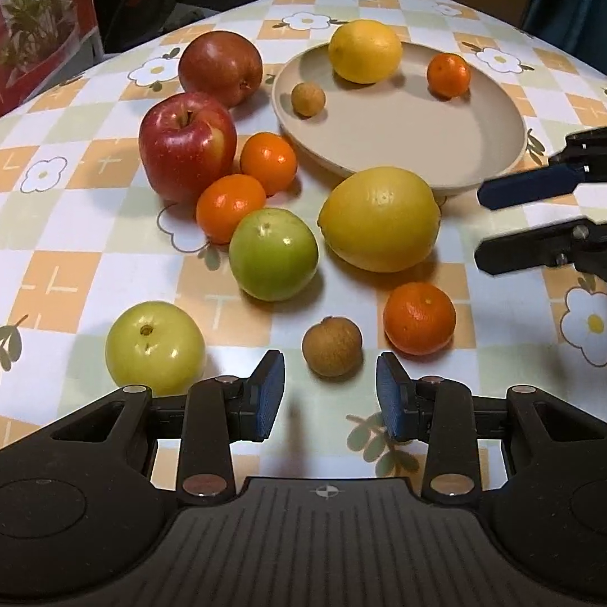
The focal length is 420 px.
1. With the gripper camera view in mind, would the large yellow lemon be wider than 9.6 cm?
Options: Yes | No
No
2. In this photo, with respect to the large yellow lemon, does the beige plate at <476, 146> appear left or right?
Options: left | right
right
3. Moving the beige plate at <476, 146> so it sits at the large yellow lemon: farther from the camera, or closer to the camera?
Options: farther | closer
closer
